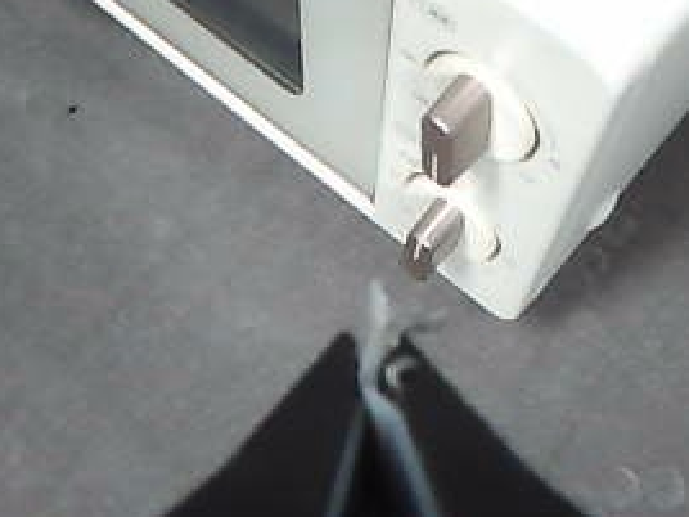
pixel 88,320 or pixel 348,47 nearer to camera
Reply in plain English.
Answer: It's pixel 348,47.
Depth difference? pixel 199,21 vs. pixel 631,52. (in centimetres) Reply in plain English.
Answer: The gap is 14.9cm.
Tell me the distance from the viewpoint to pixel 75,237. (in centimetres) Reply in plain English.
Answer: I'd estimate 44.4cm.
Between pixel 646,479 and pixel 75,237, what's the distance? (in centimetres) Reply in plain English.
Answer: Estimated: 22.7cm.
